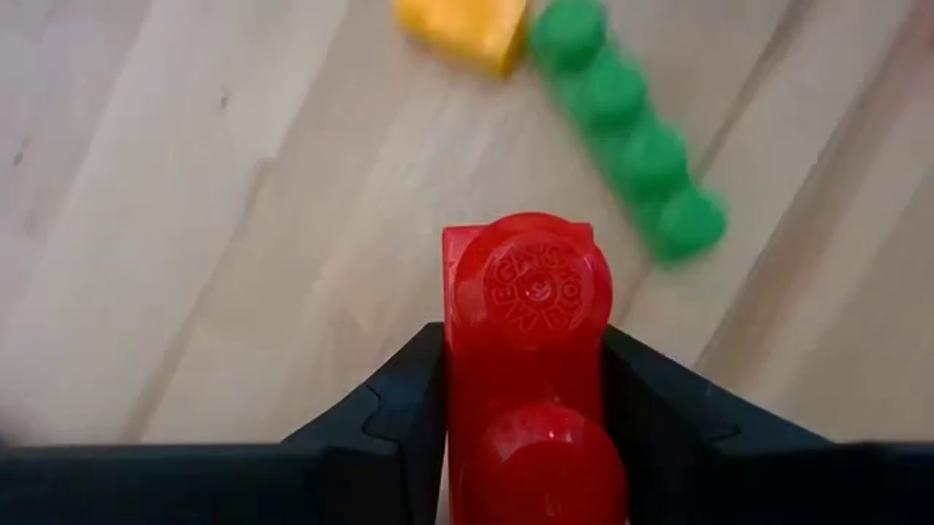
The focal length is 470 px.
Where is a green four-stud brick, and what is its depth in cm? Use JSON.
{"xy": [628, 124], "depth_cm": 19.7}
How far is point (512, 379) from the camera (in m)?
0.081
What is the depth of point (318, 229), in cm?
24.2
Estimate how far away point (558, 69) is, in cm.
20.4
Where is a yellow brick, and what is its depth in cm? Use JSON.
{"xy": [466, 29], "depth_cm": 20.0}
